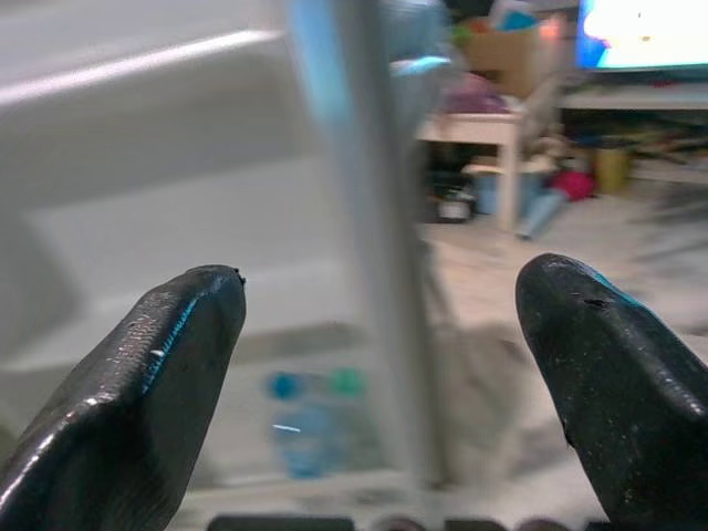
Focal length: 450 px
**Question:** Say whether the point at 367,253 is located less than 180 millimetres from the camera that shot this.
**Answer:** nope

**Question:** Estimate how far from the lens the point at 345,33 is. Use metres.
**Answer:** The point at 345,33 sits about 0.25 metres away.

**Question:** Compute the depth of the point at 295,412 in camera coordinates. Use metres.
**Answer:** It's roughly 0.48 metres from the lens.

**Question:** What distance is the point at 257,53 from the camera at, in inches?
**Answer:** I'd say 10 inches.

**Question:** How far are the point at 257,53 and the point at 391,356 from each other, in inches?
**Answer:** ~10 inches

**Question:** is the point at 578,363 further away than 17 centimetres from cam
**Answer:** nope

